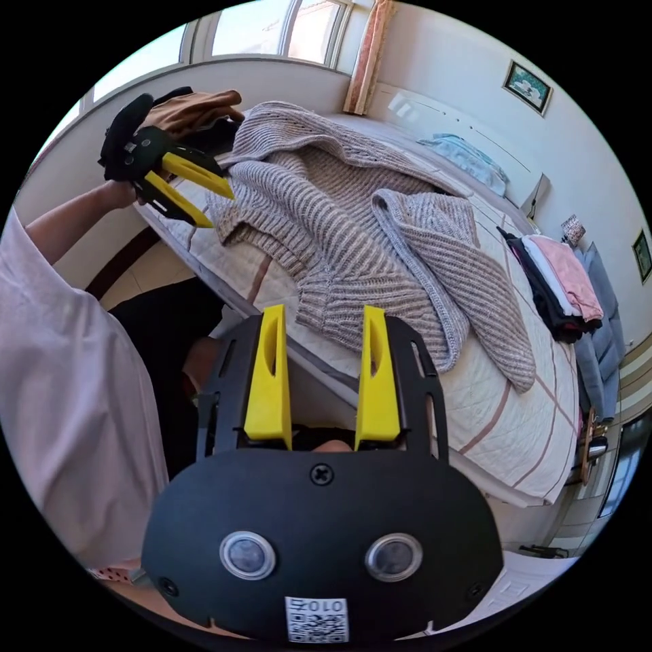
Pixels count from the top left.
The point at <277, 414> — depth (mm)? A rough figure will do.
65

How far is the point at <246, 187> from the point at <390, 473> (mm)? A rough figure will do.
322

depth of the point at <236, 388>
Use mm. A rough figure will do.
72

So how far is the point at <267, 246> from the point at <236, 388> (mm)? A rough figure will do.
189

